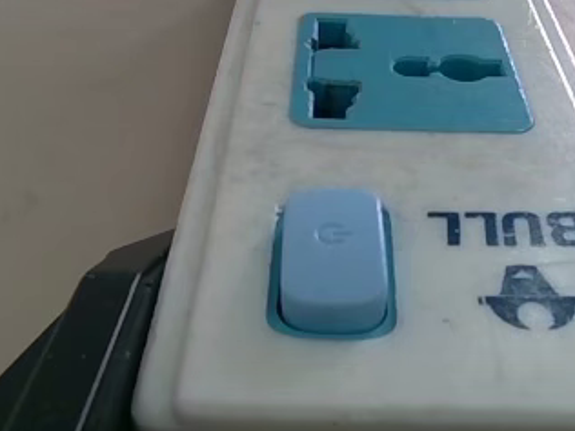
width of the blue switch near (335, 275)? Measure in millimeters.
11mm
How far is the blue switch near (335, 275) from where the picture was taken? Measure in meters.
Close to 0.070m.
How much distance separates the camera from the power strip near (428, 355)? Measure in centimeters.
That's 6.7cm.
